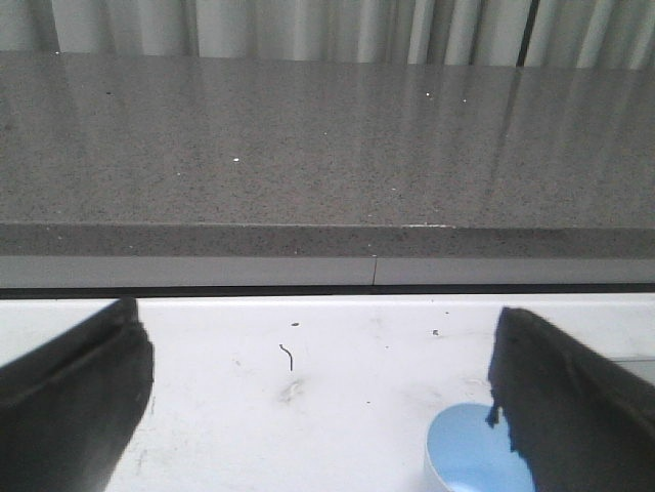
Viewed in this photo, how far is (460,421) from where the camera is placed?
35.9 centimetres

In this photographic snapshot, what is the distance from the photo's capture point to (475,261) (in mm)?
557

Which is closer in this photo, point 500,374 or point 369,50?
point 500,374

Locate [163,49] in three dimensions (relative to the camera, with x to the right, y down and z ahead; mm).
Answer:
(-343, -360, 1049)

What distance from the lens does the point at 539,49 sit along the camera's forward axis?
3.570ft

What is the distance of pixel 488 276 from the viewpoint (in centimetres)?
57.0

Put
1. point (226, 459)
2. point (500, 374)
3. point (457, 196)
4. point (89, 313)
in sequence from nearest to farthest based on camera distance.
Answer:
1. point (500, 374)
2. point (226, 459)
3. point (89, 313)
4. point (457, 196)

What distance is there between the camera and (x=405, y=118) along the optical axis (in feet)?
2.60

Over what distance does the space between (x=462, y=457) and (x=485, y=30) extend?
943mm

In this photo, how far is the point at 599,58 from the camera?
44.02 inches

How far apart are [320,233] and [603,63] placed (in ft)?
3.08

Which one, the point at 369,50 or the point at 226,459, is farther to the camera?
the point at 369,50

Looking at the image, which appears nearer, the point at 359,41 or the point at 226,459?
the point at 226,459

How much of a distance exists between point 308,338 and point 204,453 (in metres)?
0.15

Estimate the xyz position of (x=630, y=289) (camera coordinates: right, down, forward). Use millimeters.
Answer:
(355, 78, 594)

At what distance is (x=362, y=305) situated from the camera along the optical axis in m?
0.56

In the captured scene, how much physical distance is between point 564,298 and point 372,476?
322mm

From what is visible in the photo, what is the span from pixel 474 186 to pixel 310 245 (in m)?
0.22

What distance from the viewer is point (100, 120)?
2.381ft

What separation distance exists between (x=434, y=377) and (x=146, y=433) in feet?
0.84

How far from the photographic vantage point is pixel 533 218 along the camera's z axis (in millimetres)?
543

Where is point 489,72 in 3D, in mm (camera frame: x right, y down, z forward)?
(333, -311, 1042)

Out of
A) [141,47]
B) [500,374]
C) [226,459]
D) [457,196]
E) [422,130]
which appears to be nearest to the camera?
[500,374]
